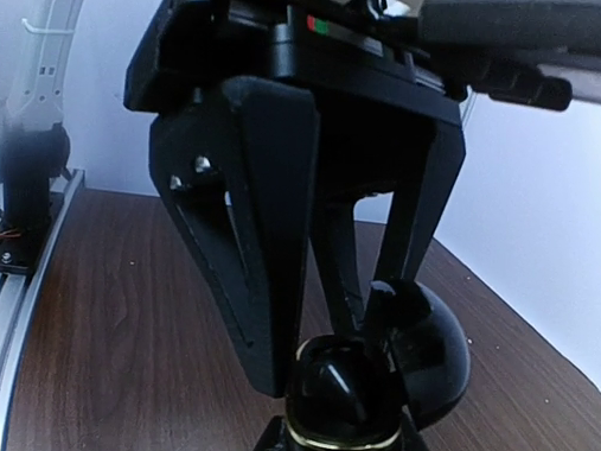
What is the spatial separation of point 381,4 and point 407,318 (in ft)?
0.272

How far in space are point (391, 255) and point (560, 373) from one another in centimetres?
54.2

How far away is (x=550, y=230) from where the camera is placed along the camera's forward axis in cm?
60.3

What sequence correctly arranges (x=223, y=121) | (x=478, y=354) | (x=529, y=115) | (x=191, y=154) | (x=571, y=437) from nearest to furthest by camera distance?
1. (x=223, y=121)
2. (x=191, y=154)
3. (x=571, y=437)
4. (x=478, y=354)
5. (x=529, y=115)

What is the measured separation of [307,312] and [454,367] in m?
0.436

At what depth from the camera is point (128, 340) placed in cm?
34.6

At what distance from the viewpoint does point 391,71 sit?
9.6 cm

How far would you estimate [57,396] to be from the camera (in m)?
0.261

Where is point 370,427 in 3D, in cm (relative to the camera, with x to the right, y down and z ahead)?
(1.2, 3.6, 6.5)

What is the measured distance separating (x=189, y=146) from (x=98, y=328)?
0.319 m

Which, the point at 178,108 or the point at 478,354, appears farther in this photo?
the point at 478,354

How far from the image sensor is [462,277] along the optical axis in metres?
0.692

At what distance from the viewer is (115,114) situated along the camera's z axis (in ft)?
2.006

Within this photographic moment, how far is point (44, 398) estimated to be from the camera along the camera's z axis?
0.255m

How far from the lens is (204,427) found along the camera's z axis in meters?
0.288

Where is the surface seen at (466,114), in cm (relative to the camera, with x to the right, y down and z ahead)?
(36.8, -24.8, 82.1)

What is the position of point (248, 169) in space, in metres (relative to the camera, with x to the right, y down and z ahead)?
(-0.010, -0.011, 0.077)

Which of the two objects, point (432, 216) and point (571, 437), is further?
point (571, 437)

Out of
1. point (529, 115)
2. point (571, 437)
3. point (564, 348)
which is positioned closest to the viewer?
point (571, 437)

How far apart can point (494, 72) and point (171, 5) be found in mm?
68

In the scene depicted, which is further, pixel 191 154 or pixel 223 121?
pixel 191 154

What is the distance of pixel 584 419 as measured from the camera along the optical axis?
1.262 ft

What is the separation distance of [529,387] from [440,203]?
46.1cm
